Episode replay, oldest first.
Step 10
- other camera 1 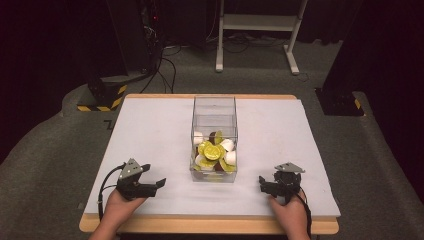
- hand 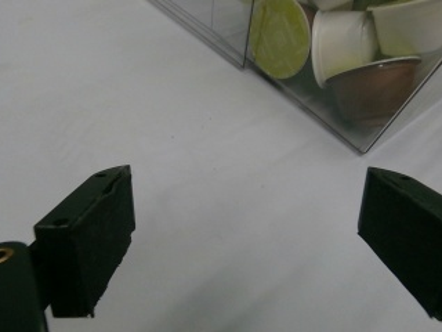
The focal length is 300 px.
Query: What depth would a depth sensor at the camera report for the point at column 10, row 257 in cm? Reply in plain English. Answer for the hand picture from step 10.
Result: Approximately 6.2cm.
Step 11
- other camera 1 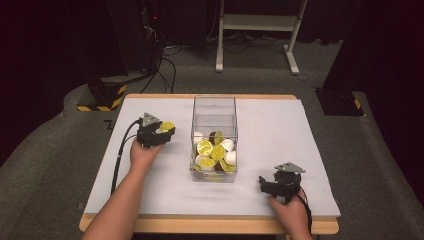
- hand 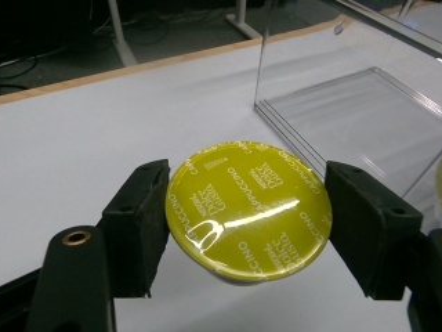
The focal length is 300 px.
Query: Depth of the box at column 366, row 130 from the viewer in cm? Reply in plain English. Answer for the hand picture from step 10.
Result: 25.6cm, roughly.
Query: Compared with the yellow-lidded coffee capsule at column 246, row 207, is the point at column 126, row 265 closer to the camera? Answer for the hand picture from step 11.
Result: yep
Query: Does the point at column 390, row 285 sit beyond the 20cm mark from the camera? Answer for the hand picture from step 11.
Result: nope
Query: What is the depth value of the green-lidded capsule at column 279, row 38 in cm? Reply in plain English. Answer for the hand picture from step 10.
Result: Around 27.6cm.
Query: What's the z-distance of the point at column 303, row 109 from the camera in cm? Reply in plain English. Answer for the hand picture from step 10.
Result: It's 29.3cm away.
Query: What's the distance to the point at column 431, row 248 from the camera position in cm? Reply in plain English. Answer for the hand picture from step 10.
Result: About 7.4cm.
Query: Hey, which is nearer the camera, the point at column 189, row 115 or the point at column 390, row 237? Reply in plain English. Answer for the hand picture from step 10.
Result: The point at column 390, row 237 is closer to the camera.
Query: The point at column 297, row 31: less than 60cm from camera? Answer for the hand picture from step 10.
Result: yep
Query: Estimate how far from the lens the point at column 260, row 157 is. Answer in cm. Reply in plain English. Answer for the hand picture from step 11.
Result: Looks like 12.0cm.
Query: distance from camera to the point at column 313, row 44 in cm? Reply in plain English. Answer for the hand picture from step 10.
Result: Around 25.4cm.
